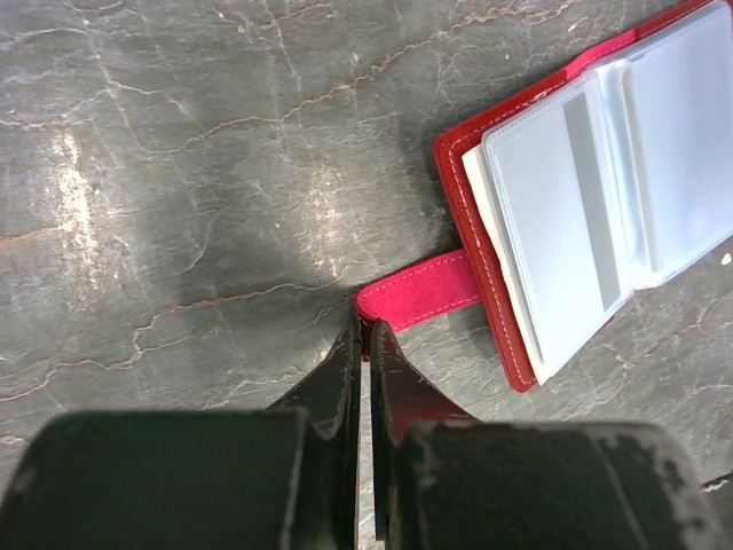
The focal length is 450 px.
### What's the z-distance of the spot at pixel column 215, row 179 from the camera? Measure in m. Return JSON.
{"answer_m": 0.128}

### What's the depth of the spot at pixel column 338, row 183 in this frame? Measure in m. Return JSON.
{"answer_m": 0.142}

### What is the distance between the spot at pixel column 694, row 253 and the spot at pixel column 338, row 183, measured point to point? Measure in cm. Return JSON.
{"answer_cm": 16.1}

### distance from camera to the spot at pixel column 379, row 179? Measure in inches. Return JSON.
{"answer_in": 5.8}

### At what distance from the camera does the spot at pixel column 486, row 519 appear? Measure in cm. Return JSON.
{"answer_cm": 3.0}

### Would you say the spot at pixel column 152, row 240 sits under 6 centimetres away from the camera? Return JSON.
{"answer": false}

